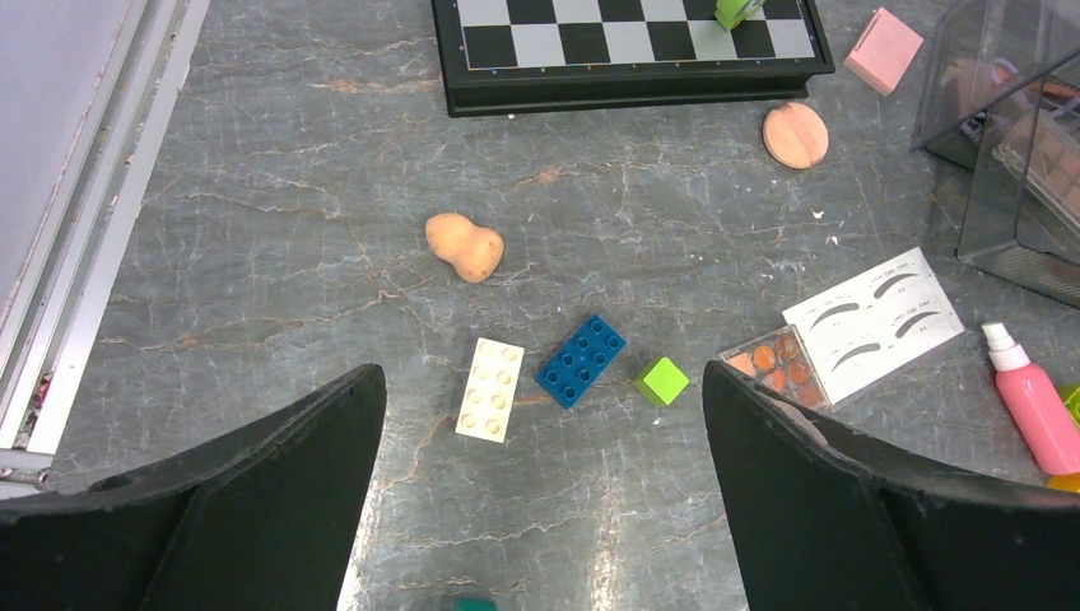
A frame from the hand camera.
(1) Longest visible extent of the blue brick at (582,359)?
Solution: 6.3cm
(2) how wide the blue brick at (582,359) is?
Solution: 3.2cm
